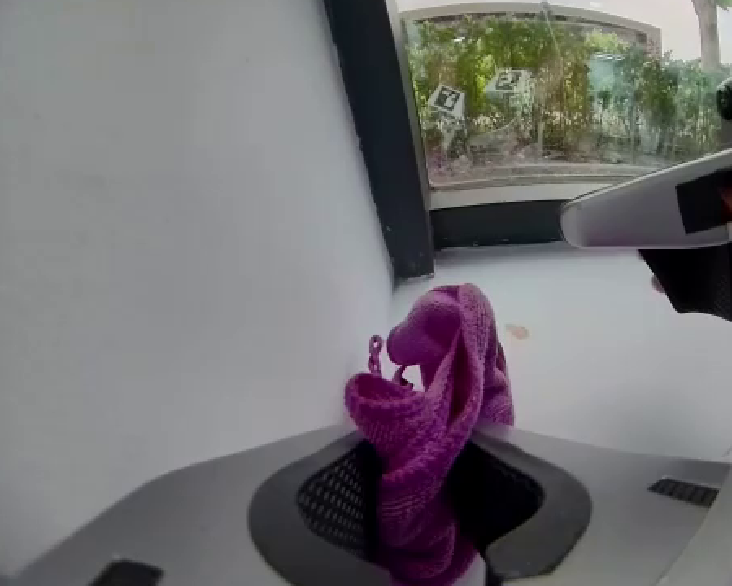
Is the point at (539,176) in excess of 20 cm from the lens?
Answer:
yes
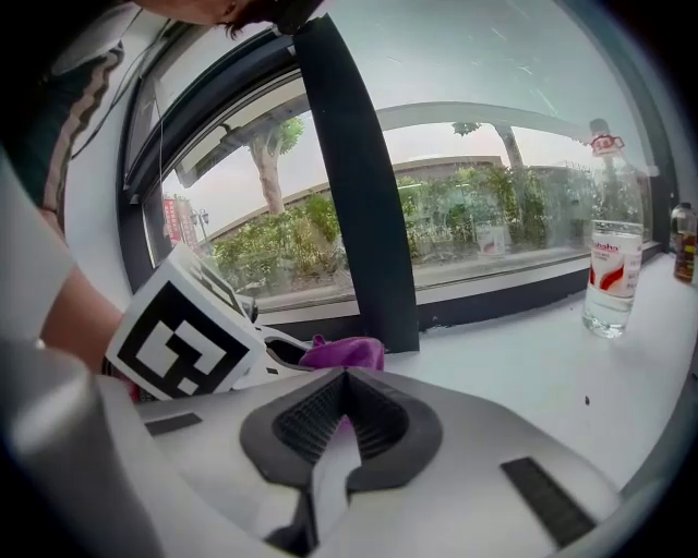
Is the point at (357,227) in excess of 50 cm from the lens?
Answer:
no
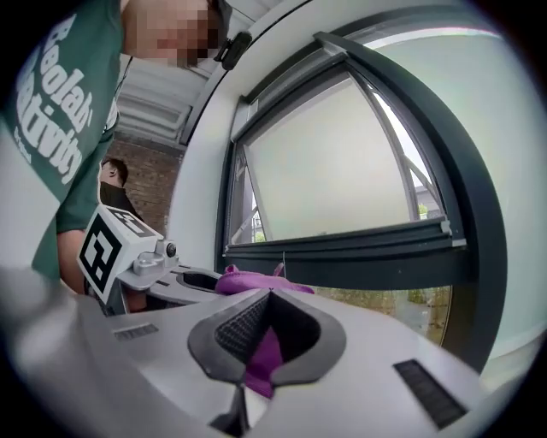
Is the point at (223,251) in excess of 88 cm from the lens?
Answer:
no
